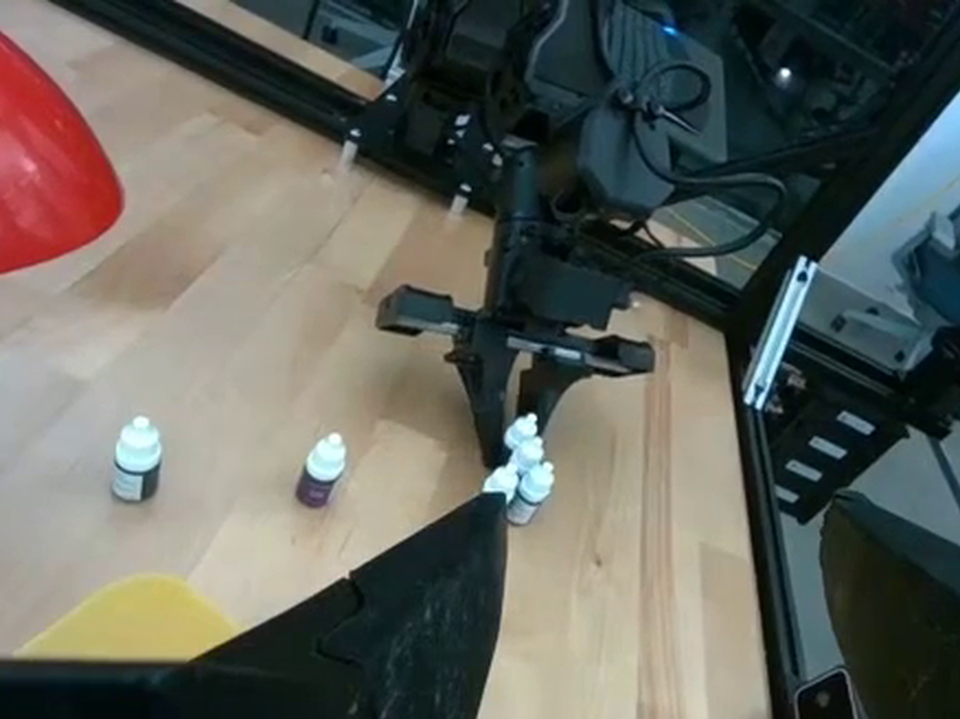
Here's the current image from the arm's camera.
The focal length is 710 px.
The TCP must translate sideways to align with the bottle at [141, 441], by 207 mm left.
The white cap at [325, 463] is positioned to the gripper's left.
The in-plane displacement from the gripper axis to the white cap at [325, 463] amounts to 140 mm left and 97 mm down.
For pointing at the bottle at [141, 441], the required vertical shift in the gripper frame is down.
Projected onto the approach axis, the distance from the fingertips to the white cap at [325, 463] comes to 231 mm.
